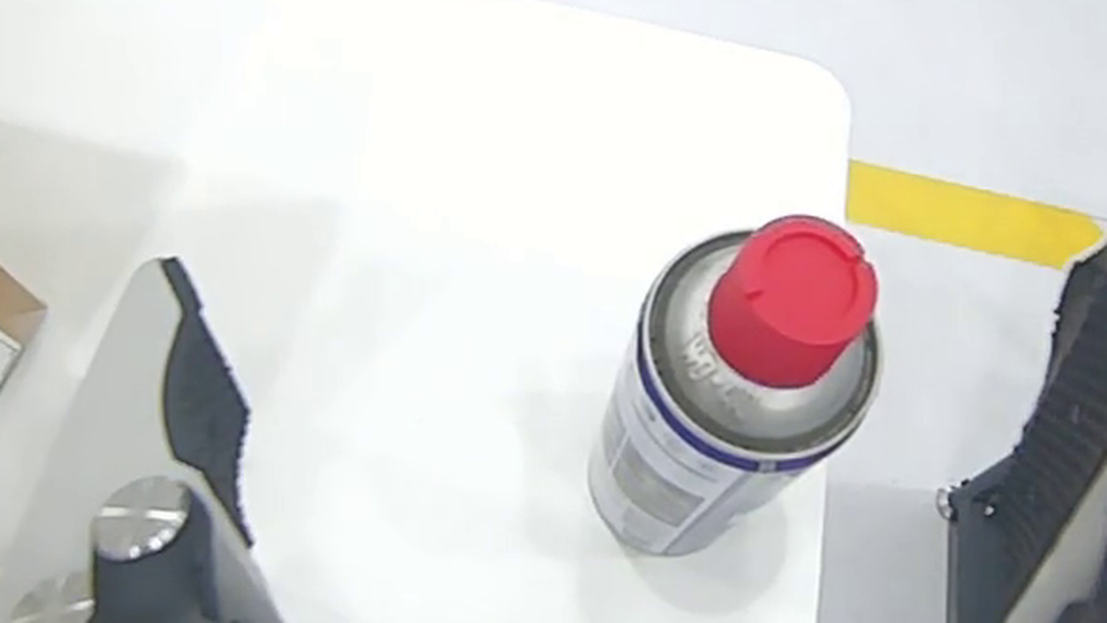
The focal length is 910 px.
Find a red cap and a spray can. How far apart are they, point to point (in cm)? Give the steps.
Red cap: pixel (793, 298), depth ≈ 19.8 cm
Spray can: pixel (752, 360), depth ≈ 21.1 cm
Offset in the image plane ≈ 1.8 cm
Depth offset = 21.1 − 19.8 = 1.3 cm
Distance = √(offset in the image plane² + depth offset²) = √(1.8² + 1.3²) = 2.2 cm
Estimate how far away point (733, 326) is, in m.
0.209
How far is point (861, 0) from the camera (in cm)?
136.4
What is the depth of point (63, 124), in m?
0.404
